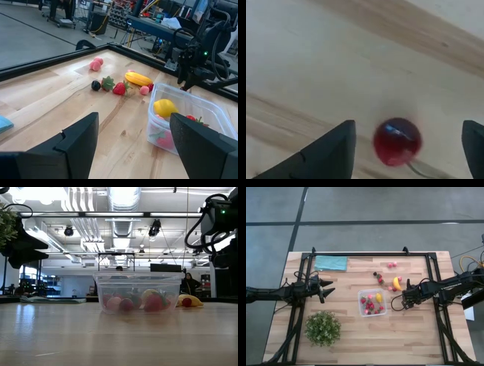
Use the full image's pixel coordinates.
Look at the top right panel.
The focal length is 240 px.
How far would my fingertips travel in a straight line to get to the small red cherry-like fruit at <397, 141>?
1.1 cm.
